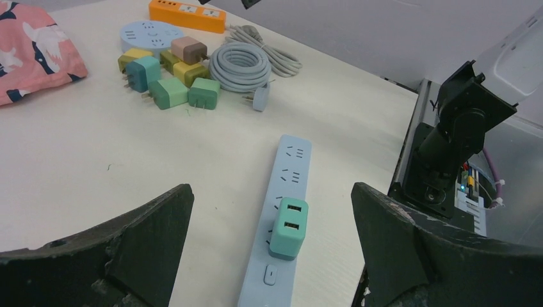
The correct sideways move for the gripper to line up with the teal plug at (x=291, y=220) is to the right.
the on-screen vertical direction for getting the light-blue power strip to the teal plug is up
